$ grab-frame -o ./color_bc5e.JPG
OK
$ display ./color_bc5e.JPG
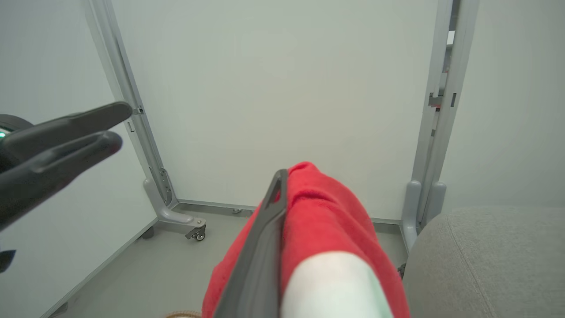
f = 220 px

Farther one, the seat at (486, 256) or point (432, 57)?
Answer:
point (432, 57)
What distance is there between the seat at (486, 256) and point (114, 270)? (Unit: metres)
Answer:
0.976
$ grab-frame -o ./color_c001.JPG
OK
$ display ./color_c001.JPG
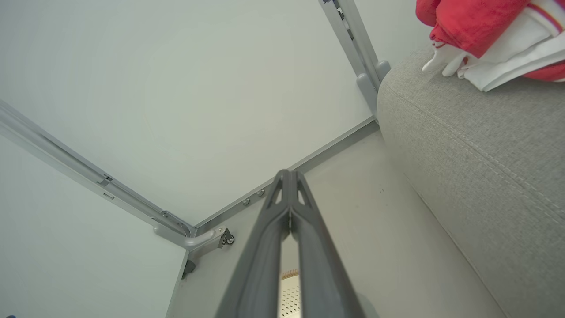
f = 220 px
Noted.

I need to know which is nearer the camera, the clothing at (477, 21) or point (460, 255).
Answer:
clothing at (477, 21)
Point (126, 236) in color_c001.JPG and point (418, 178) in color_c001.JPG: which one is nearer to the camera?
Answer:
point (418, 178) in color_c001.JPG
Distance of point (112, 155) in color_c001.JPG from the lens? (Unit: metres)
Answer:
0.744
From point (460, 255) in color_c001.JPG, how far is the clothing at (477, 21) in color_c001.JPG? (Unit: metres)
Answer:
0.420
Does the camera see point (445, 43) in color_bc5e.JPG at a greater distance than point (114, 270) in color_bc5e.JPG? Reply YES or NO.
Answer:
NO
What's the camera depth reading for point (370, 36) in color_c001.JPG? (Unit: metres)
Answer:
0.598
